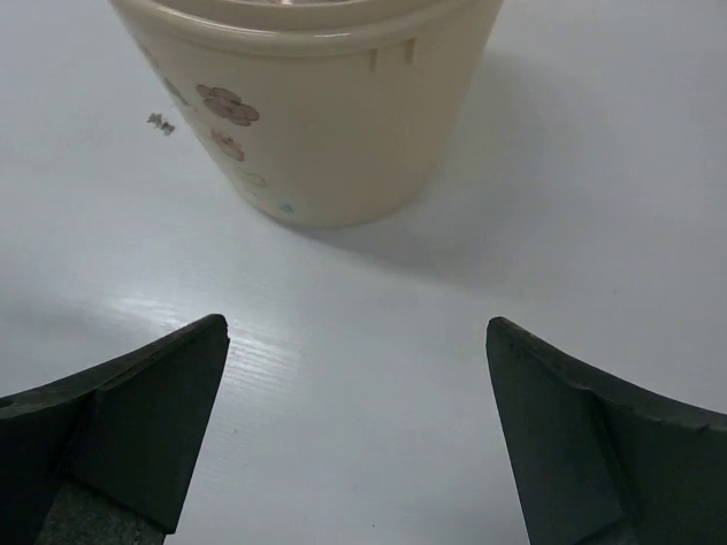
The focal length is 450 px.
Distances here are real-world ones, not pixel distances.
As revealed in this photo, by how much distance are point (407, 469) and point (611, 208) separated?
0.292 m

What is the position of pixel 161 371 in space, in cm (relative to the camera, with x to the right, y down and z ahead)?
(-4.7, 2.3, 10.5)

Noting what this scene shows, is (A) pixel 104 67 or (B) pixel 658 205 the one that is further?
(A) pixel 104 67

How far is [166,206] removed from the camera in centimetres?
40.1

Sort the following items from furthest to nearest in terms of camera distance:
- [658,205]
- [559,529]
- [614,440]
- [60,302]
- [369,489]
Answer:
[658,205]
[60,302]
[369,489]
[559,529]
[614,440]

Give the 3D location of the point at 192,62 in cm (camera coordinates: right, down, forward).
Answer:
(-7.6, -9.3, 20.0)

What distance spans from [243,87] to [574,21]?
431 mm

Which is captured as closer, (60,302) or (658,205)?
(60,302)

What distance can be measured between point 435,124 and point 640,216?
24.6 centimetres

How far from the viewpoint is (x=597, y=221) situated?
0.403 meters

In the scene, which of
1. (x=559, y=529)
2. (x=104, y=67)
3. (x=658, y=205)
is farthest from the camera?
(x=104, y=67)

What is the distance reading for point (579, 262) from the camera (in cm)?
39.0

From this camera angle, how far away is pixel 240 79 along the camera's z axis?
0.657 feet

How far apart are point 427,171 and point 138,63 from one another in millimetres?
311

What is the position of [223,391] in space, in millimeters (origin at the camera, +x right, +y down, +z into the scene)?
(-109, 93, 355)

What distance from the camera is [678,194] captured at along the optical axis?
0.412m

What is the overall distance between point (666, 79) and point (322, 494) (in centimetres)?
51.5

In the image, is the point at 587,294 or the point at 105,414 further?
the point at 587,294

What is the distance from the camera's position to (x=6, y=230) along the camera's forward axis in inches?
15.44

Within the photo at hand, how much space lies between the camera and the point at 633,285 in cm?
38.5

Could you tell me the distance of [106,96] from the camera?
43.4 centimetres

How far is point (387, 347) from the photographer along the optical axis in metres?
0.366

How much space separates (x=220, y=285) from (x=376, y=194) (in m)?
0.153
